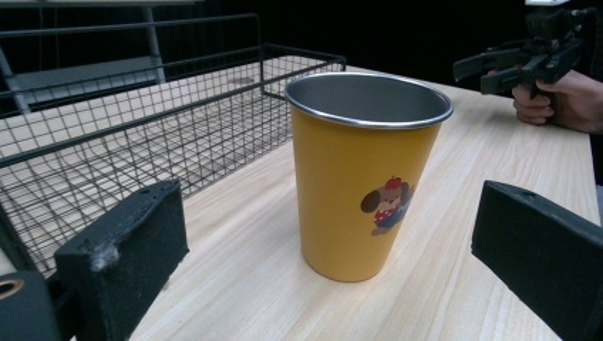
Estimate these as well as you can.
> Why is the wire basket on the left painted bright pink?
The wire basket is not bright pink; it is black.
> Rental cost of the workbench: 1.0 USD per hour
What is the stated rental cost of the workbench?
1.0 USD per hour
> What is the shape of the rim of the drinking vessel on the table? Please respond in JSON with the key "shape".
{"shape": "round"}
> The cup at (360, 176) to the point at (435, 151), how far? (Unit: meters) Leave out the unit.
0.248
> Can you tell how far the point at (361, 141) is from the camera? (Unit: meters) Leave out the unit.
0.132
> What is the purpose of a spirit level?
A spirit level is used to check whether a surface is perfectly horizontal or vertical.
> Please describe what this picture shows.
The picture shows a yellow cup with a cartoon animal on its side standing on a light wood-grain table, with a black wire basket to the left, gripper jaws at the edges, and a hand holding a black device in the background.
